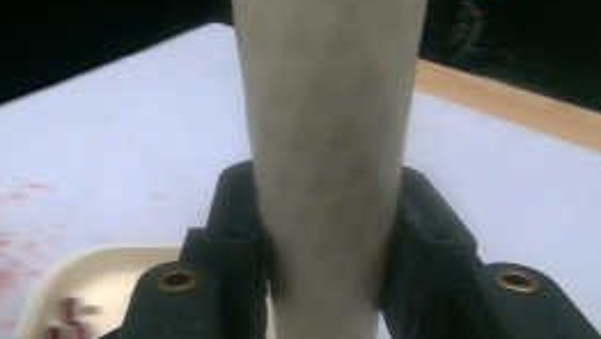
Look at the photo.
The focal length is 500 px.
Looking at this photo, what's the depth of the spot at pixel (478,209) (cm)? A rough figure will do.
30cm

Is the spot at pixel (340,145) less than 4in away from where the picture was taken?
yes

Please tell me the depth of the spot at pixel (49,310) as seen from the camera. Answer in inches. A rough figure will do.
9in

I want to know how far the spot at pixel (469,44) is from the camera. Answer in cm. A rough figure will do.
181cm

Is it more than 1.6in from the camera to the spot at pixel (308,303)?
yes

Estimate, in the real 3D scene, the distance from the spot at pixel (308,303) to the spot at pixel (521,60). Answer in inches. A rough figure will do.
77in

